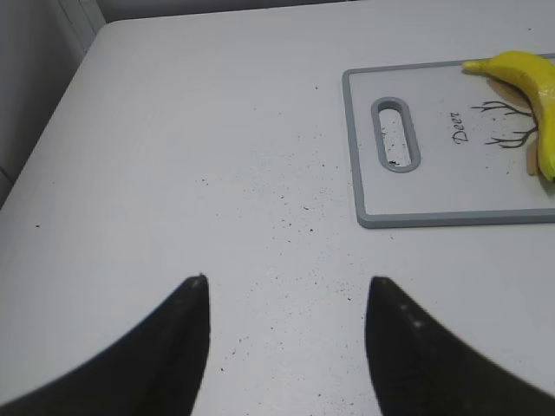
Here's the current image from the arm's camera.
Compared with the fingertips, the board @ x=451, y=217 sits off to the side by 15 cm to the right.
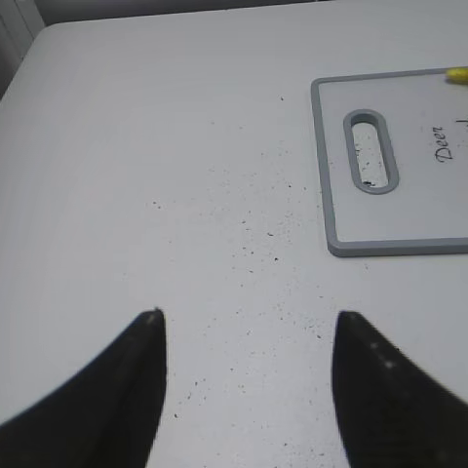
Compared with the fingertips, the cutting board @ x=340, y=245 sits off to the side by 8 cm to the right.
